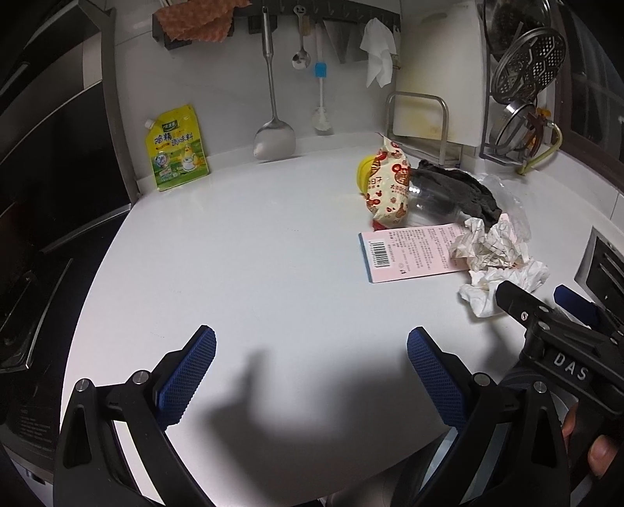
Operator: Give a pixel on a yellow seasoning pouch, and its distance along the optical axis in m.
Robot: x=175, y=148, 0.42 meters
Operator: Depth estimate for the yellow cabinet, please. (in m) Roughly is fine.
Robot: The camera can't see the yellow cabinet from here.
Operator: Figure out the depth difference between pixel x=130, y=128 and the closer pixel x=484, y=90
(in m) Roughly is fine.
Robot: 0.07 meters
